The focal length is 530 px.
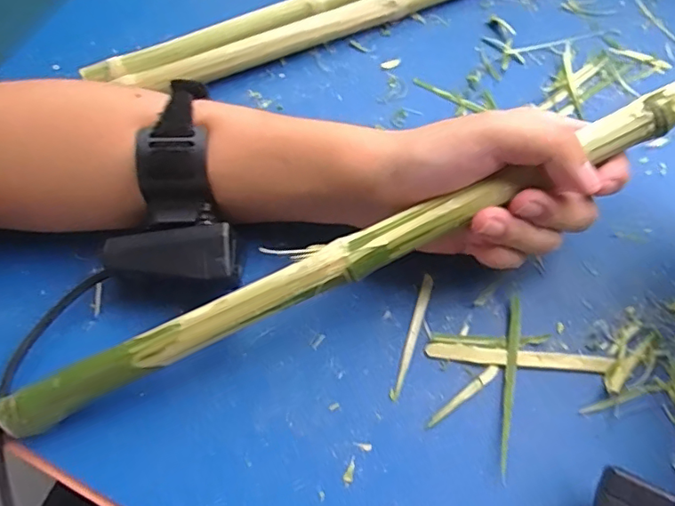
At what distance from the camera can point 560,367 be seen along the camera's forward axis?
28.2 centimetres

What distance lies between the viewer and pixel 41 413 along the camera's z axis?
26.6 centimetres

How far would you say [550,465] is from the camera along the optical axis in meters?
0.262

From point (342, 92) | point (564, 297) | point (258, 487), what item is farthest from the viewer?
point (342, 92)

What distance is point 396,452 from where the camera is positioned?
27.0 cm

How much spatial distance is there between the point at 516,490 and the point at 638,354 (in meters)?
0.100

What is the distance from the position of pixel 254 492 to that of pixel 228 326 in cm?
8.3

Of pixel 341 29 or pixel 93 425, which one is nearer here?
pixel 93 425

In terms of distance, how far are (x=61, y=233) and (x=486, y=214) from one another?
0.246 metres

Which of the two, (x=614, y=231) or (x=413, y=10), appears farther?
(x=413, y=10)

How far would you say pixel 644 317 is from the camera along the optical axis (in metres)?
0.292

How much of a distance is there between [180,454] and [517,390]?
0.176 m

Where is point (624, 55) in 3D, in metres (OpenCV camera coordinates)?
(0.210, -0.144, 0.378)

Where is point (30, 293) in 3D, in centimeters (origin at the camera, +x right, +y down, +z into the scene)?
(-17.8, 2.4, 32.1)

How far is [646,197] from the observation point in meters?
0.327

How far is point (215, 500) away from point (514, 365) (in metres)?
0.167

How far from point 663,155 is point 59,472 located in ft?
1.311

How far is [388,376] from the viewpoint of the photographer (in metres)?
0.288

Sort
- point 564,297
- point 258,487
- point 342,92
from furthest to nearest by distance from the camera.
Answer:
point 342,92 > point 564,297 > point 258,487

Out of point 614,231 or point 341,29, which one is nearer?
point 614,231

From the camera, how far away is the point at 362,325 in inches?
11.86

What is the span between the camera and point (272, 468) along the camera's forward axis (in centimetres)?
27.2

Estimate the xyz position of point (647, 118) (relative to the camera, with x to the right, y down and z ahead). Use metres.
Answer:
(0.154, -0.067, 0.257)
